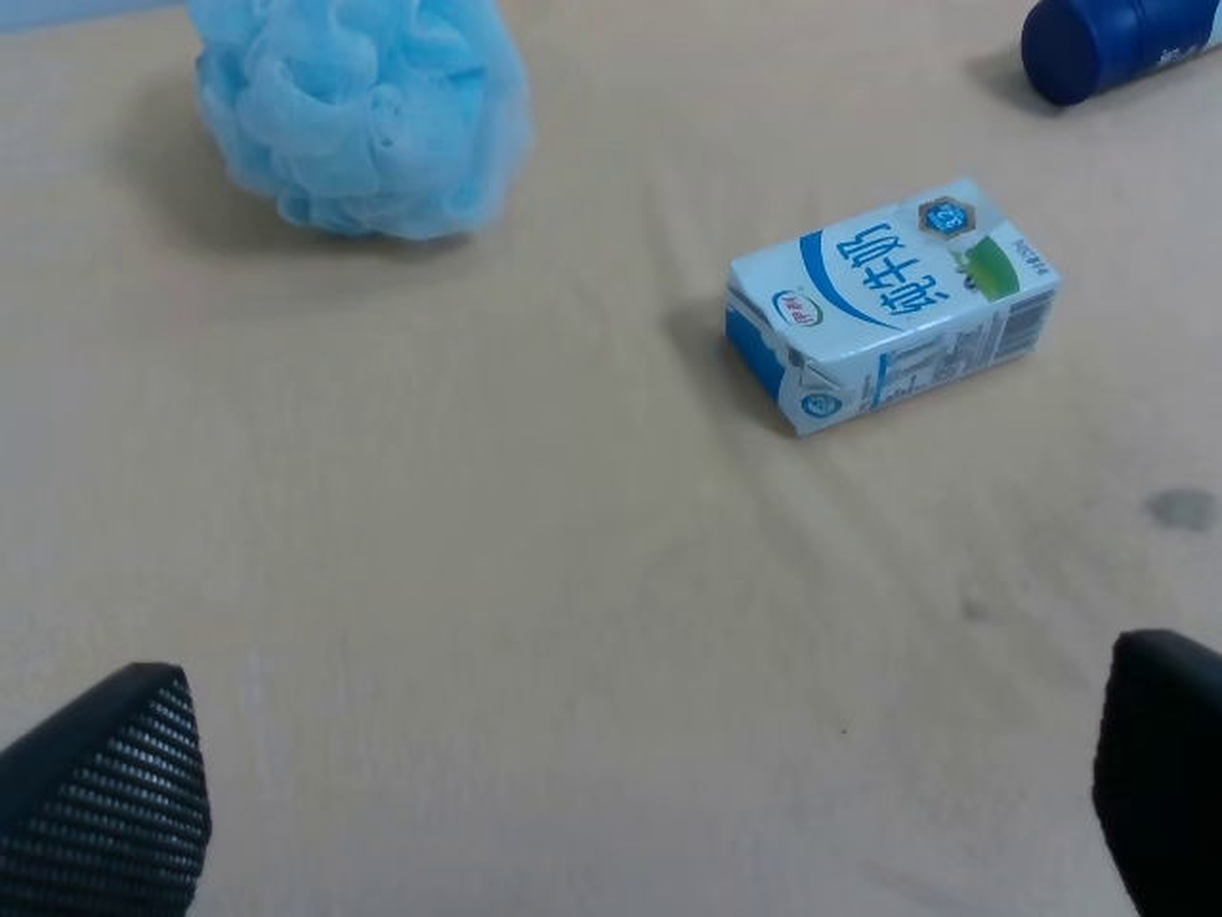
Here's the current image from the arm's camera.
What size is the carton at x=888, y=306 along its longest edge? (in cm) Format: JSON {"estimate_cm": 11.4}
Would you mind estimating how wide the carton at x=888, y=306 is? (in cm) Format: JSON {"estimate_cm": 7.2}
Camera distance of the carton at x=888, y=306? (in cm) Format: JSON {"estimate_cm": 43.0}
